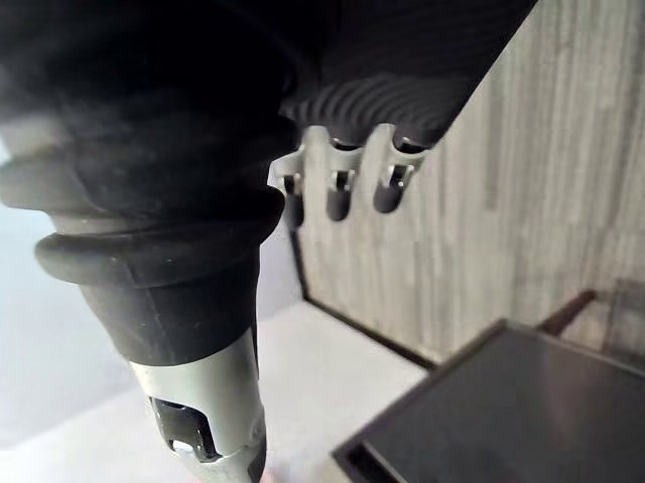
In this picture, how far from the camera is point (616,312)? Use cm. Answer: 57.3
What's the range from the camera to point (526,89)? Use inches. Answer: 21.4
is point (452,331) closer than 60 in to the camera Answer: Yes.
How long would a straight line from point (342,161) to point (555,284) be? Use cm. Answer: 70.1
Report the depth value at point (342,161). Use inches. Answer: 6.2
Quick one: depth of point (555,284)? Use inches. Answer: 25.3
